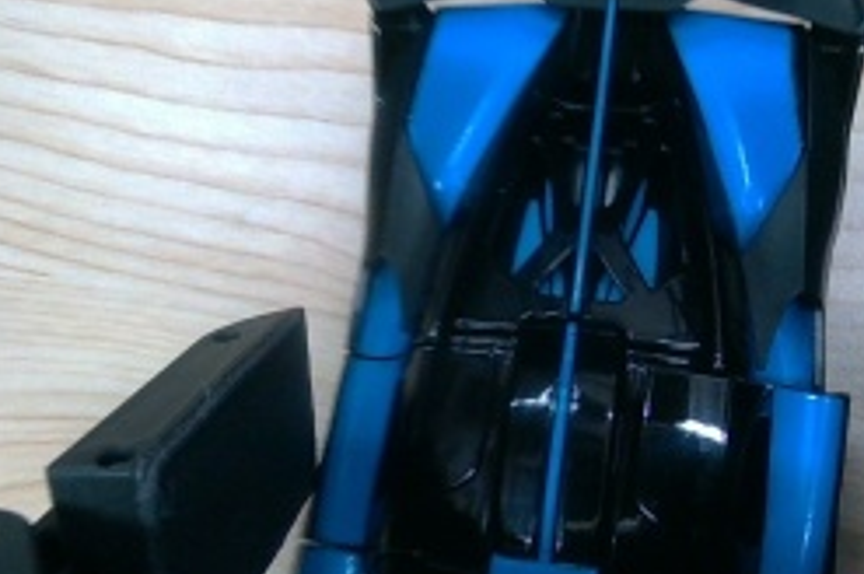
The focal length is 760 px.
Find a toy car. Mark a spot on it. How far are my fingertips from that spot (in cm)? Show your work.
Where the fingertips would meet: at (597, 361), depth ~ 11.2 cm
Toy car: at (585, 372), depth ~ 7.6 cm
Ahead = object depth - fingertip depth = 7.6 - 11.2 = -3.6 cm
Right of the fingertips ~ -0.4 cm
Down from the fingertips ~ -0.1 cm
Straight-line distance = sqrt(ahead**2 + right**2 + down**2) = sqrt((-3.6)**2 + (-0.4)**2 + (-0.1)**2) = 3.6 cm
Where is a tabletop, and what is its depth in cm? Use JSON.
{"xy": [61, 162], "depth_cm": 14.0}
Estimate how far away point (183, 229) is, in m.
0.13
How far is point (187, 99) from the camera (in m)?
0.14
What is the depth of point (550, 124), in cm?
8.9
